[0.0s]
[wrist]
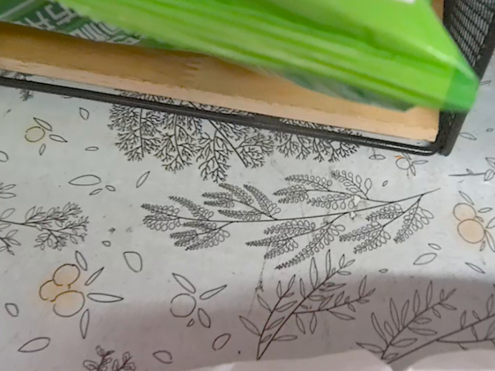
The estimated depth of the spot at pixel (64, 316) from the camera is 170mm.
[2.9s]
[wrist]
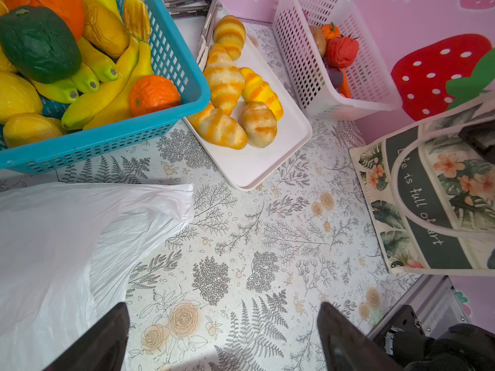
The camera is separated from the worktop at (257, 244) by 356mm.
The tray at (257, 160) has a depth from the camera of 413mm.
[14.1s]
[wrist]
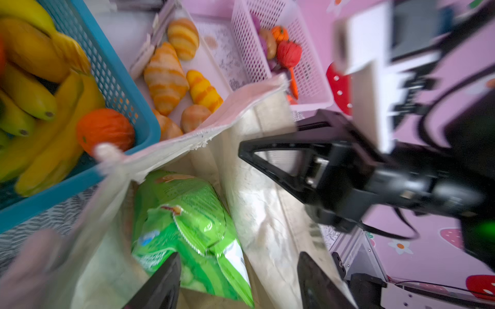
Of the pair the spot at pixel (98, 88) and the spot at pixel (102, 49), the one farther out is the spot at pixel (98, 88).
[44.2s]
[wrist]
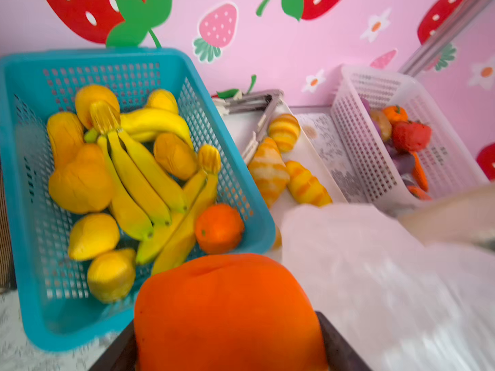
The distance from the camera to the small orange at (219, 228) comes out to 293mm.
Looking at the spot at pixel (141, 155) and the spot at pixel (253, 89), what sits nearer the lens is the spot at pixel (141, 155).
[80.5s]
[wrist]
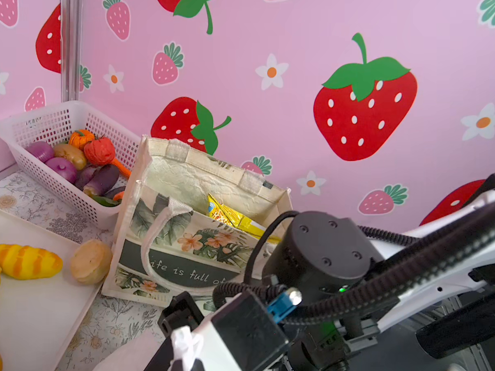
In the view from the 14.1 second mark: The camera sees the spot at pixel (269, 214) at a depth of 182mm.
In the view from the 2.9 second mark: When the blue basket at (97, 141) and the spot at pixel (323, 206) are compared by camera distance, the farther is the spot at pixel (323, 206).
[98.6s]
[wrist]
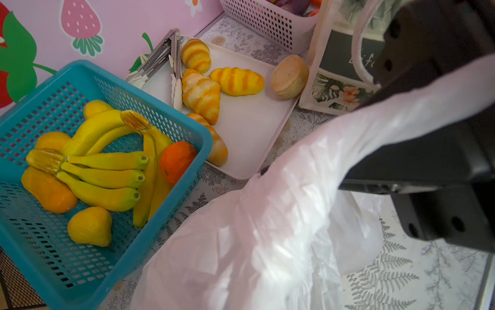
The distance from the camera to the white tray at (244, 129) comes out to 413mm.
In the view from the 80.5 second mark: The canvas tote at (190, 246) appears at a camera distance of 430mm.
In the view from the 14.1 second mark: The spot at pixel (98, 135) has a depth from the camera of 220mm.
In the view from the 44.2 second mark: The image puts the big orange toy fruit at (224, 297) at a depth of 81mm.
